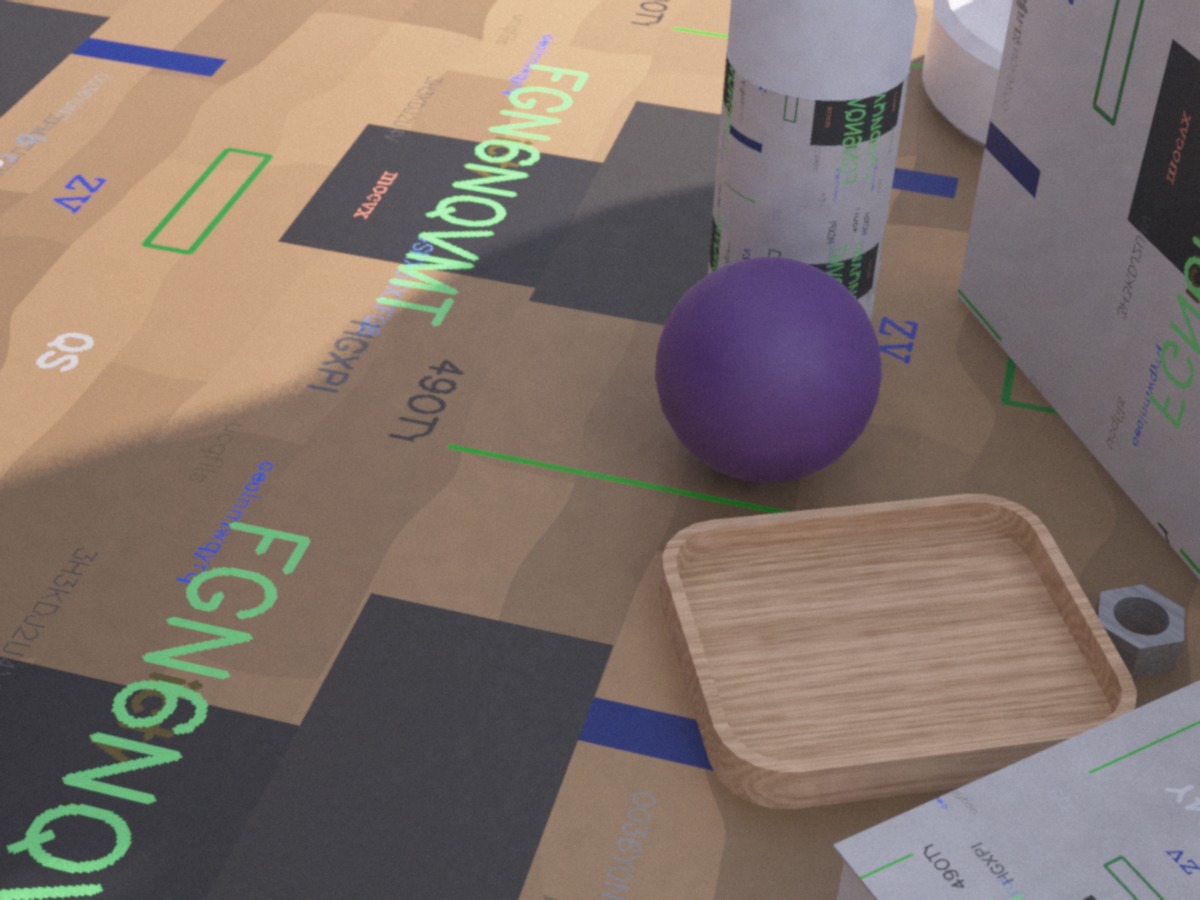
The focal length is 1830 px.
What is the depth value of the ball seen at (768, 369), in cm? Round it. It's roughly 43 centimetres from the lens.
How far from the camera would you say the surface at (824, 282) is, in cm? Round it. Estimated at 45 centimetres.
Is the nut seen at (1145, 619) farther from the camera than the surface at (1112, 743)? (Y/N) Y
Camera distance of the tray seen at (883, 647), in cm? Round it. Estimated at 42 centimetres.
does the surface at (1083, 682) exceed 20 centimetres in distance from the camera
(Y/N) Y
